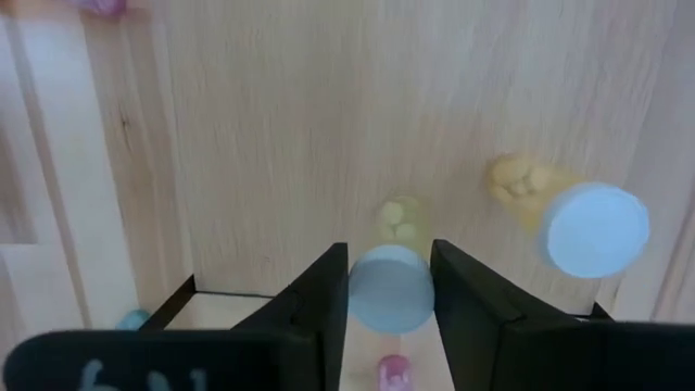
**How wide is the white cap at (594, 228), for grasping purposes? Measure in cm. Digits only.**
2.7

